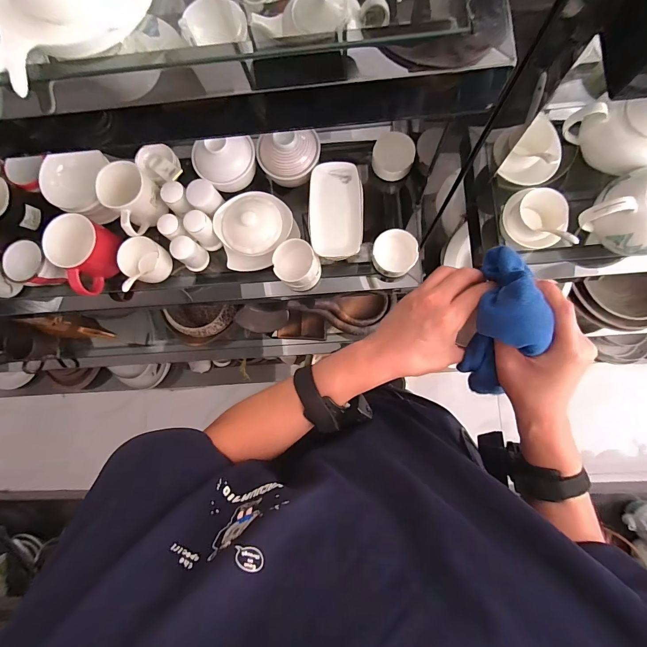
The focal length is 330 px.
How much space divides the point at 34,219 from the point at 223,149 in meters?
0.37

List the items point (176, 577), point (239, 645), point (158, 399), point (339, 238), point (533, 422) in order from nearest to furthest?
1. point (239, 645)
2. point (176, 577)
3. point (533, 422)
4. point (339, 238)
5. point (158, 399)

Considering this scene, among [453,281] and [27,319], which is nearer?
[453,281]

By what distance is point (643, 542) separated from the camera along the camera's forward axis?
1.21 meters

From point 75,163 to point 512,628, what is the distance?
79.2 centimetres

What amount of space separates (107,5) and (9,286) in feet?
1.81

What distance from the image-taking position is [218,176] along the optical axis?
55.8cm

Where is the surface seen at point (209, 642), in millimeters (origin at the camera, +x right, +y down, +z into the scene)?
(-56, 158, 164)

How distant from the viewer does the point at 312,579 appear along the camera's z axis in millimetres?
199

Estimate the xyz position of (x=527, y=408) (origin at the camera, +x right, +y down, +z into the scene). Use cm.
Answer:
(21.3, 8.9, 34.8)

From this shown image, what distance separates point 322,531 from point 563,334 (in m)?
0.28

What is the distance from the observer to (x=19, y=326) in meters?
0.91

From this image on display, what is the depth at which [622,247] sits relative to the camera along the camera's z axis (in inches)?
20.83

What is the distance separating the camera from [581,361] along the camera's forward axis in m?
0.32

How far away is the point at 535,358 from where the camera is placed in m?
0.33

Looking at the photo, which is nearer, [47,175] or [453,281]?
[453,281]

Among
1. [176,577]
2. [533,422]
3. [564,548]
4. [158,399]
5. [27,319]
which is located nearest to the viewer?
[176,577]

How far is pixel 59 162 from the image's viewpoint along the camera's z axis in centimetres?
56.2

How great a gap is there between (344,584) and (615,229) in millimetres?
627

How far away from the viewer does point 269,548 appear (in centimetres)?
21.4

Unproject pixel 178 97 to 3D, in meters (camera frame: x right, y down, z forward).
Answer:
(-0.168, -0.261, 0.384)

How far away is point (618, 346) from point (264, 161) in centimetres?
144.1

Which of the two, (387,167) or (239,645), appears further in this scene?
(387,167)
